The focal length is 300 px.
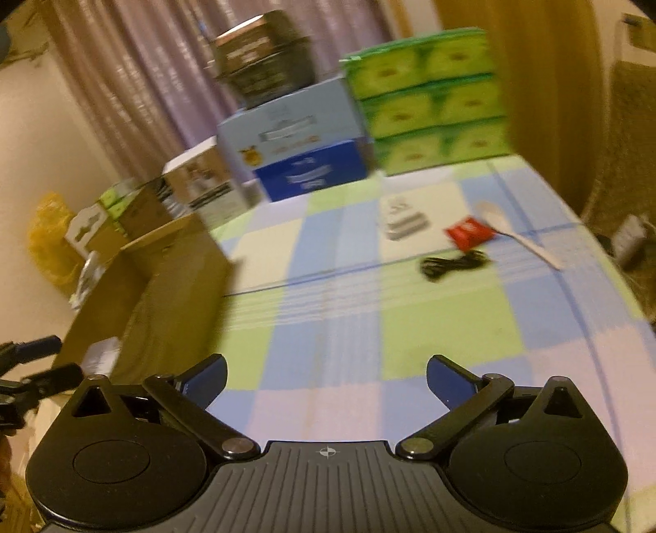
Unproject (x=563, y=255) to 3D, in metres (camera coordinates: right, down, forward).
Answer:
(0.298, -0.035, 0.302)

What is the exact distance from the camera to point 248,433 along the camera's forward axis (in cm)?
29.9

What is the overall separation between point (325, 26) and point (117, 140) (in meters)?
1.457

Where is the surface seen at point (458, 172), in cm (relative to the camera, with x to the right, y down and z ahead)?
(24.2, -20.3, 50.1)

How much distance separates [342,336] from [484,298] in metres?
0.170

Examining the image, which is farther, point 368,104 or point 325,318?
point 368,104

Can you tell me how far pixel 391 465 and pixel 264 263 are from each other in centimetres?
49.0

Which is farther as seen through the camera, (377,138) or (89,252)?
(89,252)

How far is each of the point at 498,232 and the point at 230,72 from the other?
1.755 ft

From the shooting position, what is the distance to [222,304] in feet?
1.586

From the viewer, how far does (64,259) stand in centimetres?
115.2

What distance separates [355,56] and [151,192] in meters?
1.309

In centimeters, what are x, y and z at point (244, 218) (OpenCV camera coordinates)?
(-19.0, -14.8, 67.3)

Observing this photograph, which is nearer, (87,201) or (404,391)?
(404,391)

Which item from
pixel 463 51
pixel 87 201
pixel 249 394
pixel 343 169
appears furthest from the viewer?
pixel 87 201

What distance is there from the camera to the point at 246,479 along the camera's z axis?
1.75 inches

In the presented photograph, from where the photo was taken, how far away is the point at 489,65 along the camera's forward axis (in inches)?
14.51

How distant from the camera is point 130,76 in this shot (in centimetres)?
115.5

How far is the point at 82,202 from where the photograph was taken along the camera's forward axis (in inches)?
56.90

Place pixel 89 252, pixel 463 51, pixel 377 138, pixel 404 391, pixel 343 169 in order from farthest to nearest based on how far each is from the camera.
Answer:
pixel 89 252, pixel 343 169, pixel 377 138, pixel 463 51, pixel 404 391

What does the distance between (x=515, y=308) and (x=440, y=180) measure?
301 mm

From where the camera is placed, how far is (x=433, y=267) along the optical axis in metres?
0.363

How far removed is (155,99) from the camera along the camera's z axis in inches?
50.30
